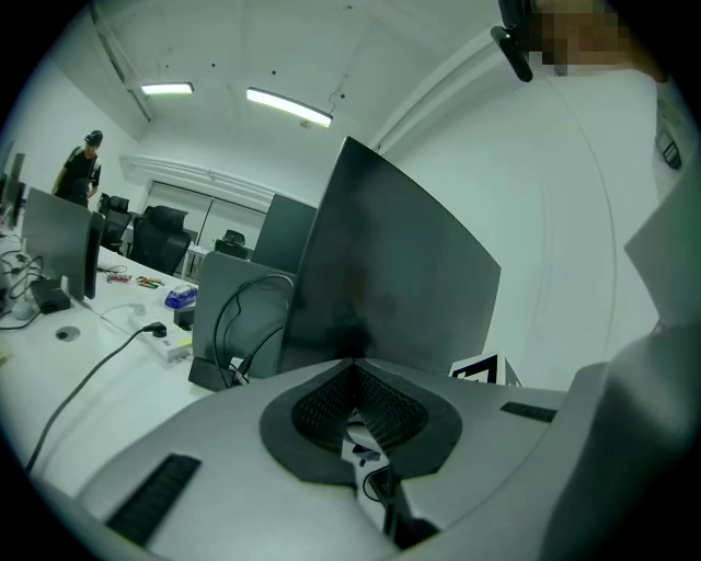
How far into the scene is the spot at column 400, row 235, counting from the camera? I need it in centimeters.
The camera is 24 centimeters from the spot at column 400, row 235.
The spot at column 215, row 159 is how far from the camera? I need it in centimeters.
Somewhere near 219 centimeters.
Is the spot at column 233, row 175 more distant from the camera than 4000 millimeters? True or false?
false
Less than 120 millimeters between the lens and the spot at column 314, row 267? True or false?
false
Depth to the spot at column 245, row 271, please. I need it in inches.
11 inches, roughly.
